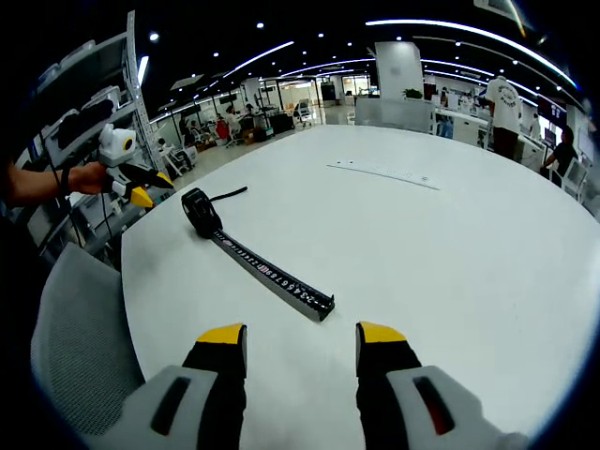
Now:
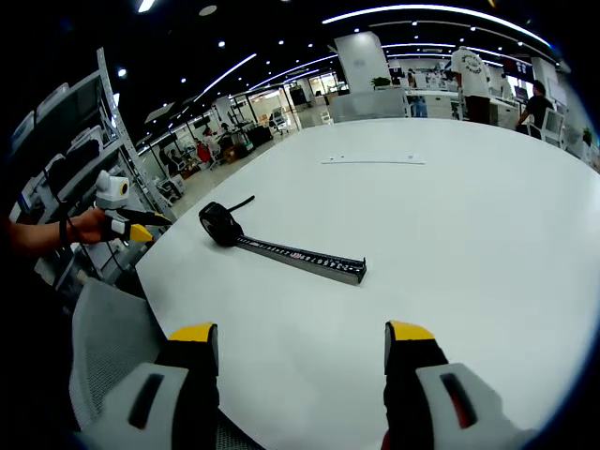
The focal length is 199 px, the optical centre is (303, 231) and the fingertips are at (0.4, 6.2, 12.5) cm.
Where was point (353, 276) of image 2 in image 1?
[315, 313]
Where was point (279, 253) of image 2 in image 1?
[248, 261]
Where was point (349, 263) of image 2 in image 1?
[315, 295]
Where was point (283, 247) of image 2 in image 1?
[253, 255]
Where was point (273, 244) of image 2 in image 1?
[245, 248]
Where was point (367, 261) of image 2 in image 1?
[335, 298]
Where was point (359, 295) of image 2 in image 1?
[317, 336]
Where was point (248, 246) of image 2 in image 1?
[222, 243]
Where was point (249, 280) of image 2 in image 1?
[212, 283]
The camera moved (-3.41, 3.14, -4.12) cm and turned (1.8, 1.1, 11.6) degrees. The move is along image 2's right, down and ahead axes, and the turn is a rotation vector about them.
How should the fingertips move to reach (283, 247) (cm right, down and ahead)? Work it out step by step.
Same point in image 1: (253, 255)
Lens distortion: small
Corrected for the turn = (253, 255) rotated by (-1.8, -1.1, -11.6) degrees = (255, 272)
Disparity in x = 255 - 283 = -28 px
Pixels from centre = 255 - 303 = -48 px
Depth = (focal length * move right - pixels from centre * move ahead) / disparity = (199 * (-3.41) - (-48) * (-4.12)) / (-28) = (-678.59 - 197.76) / (-28) = -876.35 / (-28) = 31.3 cm
Right of the camera = (x - centre x) * depth / focal length = (283 - 303) * 31.3 / 199 = -3.1 cm
Down from the camera = (y - centre y) * depth / focal length = (247 - 231) * 31.3 / 199 = 2.5 cm
From the fingertips = (right, down, depth) - fingertips = (-3.1, 2.5, 31.3) - (0.4, 6.2, 12.5) = (-3.5, -3.7, 18.8) cm
Between the fingers? no
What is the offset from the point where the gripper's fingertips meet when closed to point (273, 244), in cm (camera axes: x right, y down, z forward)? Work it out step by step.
Same point in image 1: (245, 248)
Lens distortion: small
Corrected for the turn = (245, 248) rotated by (-1.8, -1.1, -11.6) degrees = (246, 266)
Disparity in x = 246 - 273 = -27 px
Pixels from centre = 246 - 303 = -57 px
Depth = (focal length * move right - pixels from centre * move ahead) / disparity = (199 * (-3.41) - (-57) * (-4.12)) / (-27) = (-678.59 - 234.84) / (-27) = -913.43 / (-27) = 33.8 cm
Right of the camera ~ -5.3 cm
Down from the camera ~ 2.1 cm
From the fingertips = (right, down, depth) - fingertips = (-5.3, 2.1, 33.8) - (0.4, 6.2, 12.5) = (-5.7, -4.1, 21.3) cm
Between the fingers? no
